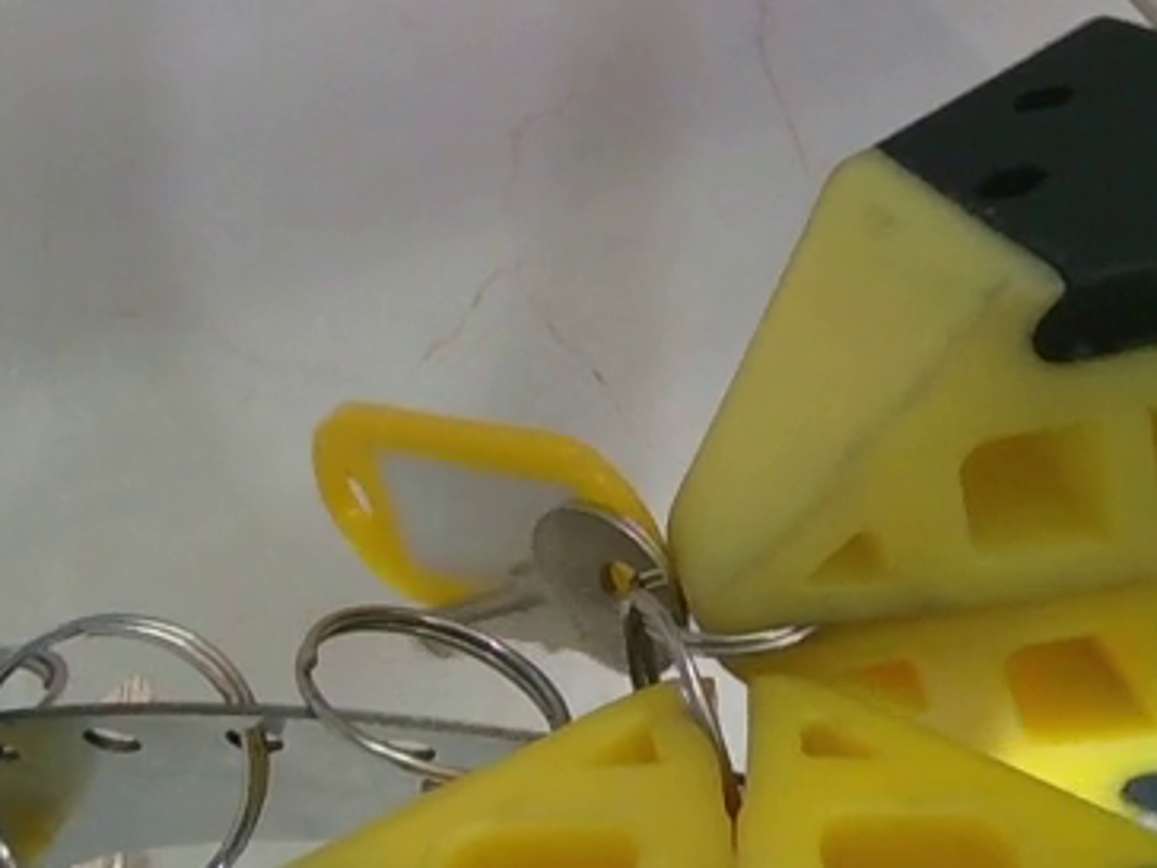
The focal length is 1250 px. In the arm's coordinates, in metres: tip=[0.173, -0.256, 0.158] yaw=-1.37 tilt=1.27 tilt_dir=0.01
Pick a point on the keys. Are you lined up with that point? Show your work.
Keys: at (465, 491)
Spot straight below the gripper: below the image
Error right in the image ~ -0.019 m
Error up in the image ~ 0.025 m
Image right, in the arm's axes = (cos(yaw), sin(yaw)) = (cos(-1.37), sin(-1.37)) = (0.199, -0.980)
Image up, in the arm's axes = (-sin(yaw), cos(yaw)) = (0.980, 0.199)
Move = error right * image right + error up * image up = -0.019 * (0.199, -0.980) + 0.025 * (0.980, 0.199) = (0.021, 0.024) m
New position = tip + move = (0.173, -0.256) + (0.021, 0.024) = (0.194, -0.232) m
Length of the move = sqrt(0.021**2 + 0.024**2) = 0.032 m
Lined up (within 0.02 m)? 0.032 >= 0.02, so no
